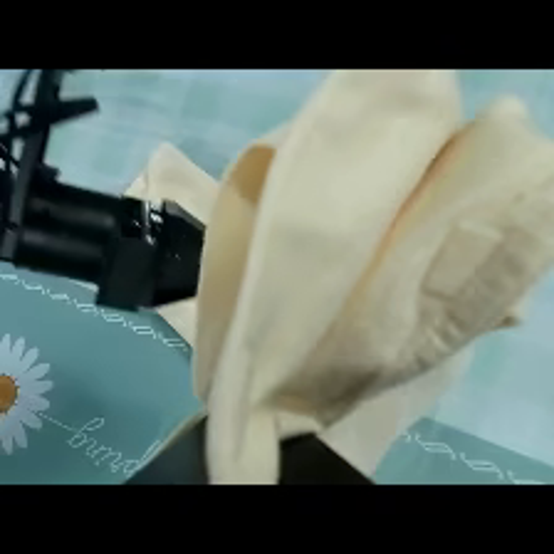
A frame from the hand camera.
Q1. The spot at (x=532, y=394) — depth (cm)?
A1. From where the picture was taken, the spot at (x=532, y=394) is about 42.2 centimetres away.

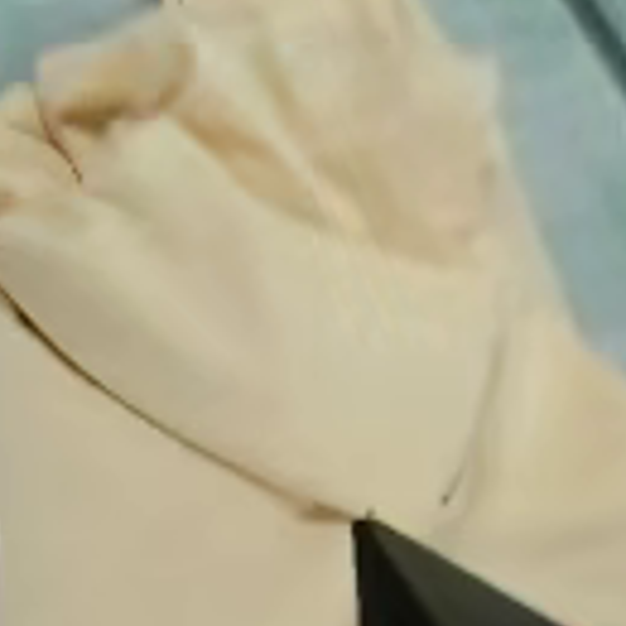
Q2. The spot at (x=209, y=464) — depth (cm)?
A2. From where the picture was taken, the spot at (x=209, y=464) is about 31.9 centimetres away.

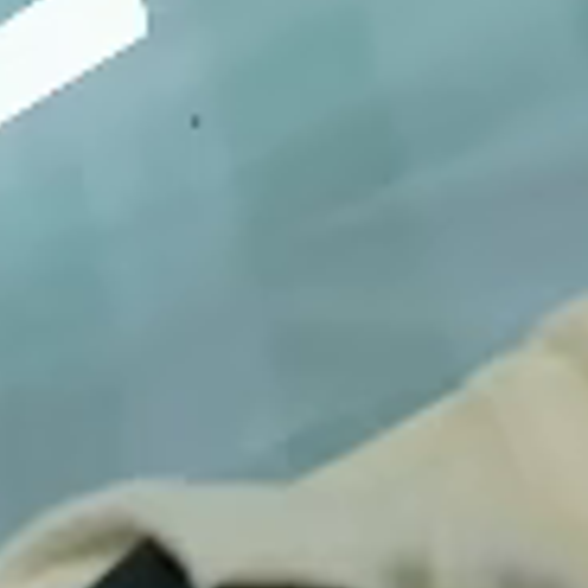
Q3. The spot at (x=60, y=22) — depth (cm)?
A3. From where the picture was taken, the spot at (x=60, y=22) is about 35.4 centimetres away.

